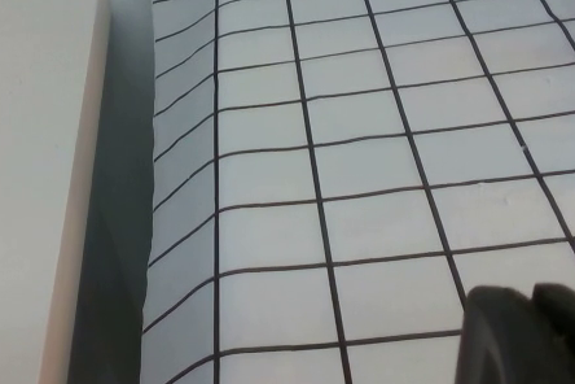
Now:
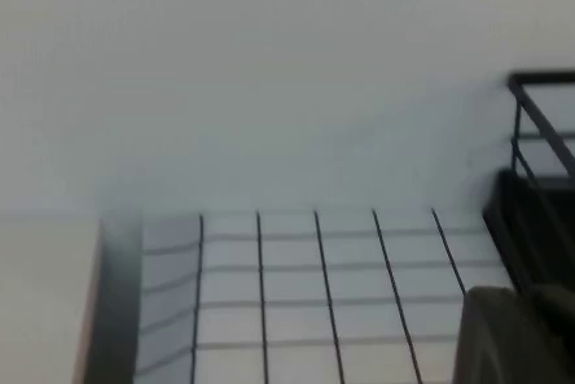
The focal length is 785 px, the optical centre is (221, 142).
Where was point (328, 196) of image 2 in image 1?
out of view
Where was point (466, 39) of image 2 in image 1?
out of view
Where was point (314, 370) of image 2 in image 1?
[357, 75]
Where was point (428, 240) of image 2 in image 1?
out of view
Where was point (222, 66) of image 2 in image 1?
out of view
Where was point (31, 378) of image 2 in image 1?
[34, 121]
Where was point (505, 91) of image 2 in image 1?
out of view
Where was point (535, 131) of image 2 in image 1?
out of view
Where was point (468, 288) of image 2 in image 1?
out of view
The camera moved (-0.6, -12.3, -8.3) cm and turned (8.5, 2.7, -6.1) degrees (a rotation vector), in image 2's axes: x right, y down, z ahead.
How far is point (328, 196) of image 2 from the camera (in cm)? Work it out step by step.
Same point in image 1: out of view, so can't triangulate
Estimated depth ≈ 71.3 cm
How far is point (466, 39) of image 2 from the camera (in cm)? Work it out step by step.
Same point in image 1: out of view, so can't triangulate
Estimated depth ≈ 62.8 cm
